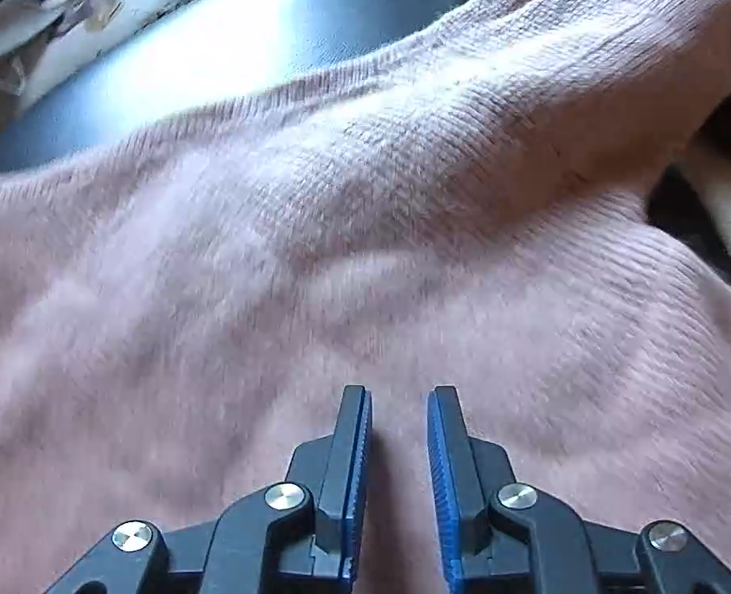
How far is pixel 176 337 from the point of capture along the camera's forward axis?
0.513 ft

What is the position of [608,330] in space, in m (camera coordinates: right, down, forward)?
(0.076, 0.012, 0.143)

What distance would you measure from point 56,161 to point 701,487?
308mm

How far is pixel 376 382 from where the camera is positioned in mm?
147

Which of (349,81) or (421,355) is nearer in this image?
(421,355)

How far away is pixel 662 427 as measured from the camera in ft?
0.410

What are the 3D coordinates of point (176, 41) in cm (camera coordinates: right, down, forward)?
(-12.4, -16.0, 27.0)

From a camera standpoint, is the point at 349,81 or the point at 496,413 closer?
the point at 496,413

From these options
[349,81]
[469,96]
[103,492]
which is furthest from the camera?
[349,81]

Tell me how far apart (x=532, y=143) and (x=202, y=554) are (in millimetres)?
160

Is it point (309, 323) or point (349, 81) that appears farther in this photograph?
point (349, 81)

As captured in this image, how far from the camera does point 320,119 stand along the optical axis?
0.645 ft

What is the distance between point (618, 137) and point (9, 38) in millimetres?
632

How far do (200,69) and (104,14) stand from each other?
0.377 m

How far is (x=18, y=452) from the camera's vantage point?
13.8 centimetres

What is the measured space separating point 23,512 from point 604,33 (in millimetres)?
277

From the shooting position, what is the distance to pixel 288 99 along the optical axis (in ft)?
0.684

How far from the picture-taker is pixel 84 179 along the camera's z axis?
191 mm

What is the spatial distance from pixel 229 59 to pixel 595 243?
8.57 inches

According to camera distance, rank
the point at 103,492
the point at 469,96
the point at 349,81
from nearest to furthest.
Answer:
the point at 103,492, the point at 469,96, the point at 349,81

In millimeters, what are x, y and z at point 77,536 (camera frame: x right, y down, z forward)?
(-94, 79, 127)

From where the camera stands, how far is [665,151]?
0.168 metres

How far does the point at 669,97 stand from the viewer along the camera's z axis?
0.154 m
